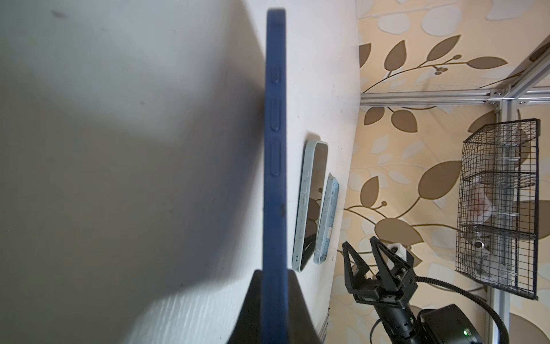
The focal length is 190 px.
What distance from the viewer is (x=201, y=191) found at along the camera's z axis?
0.297ft

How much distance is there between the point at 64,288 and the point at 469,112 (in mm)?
909

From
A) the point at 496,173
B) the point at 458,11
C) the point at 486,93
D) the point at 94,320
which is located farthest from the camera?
the point at 486,93

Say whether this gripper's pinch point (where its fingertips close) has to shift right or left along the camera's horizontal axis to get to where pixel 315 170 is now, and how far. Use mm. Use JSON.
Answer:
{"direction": "right", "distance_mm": 47}

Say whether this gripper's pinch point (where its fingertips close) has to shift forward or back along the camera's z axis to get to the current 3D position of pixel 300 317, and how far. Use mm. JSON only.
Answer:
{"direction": "back", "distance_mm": 31}

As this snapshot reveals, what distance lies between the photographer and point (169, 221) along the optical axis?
78 mm

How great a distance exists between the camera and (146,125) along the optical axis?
6.4cm

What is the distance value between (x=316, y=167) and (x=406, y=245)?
0.58m

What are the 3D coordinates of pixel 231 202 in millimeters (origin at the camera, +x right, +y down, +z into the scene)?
(-25, 17, 113)

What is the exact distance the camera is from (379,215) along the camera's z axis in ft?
2.16

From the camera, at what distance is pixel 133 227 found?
66mm

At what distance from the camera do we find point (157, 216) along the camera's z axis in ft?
0.24

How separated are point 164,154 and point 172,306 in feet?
0.21

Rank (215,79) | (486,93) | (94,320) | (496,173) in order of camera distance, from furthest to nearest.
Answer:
(486,93), (496,173), (215,79), (94,320)

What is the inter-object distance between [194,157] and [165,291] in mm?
54

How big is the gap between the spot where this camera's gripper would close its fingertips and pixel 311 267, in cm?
24.6

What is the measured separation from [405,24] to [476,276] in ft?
1.88

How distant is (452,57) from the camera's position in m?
0.51

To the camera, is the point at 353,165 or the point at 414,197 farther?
the point at 353,165

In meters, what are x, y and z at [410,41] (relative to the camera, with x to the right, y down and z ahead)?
(0.350, -0.313, 0.493)

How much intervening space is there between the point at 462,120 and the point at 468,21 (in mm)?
310

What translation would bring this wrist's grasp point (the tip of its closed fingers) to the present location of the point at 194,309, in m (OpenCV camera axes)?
(-0.040, 0.015, 0.001)

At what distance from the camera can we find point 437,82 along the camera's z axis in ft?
1.97

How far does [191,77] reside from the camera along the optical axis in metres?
0.08

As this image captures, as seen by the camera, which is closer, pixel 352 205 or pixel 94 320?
pixel 94 320

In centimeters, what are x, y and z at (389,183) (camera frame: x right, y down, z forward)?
(40.1, 3.9, 66.8)

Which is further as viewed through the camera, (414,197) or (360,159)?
(360,159)
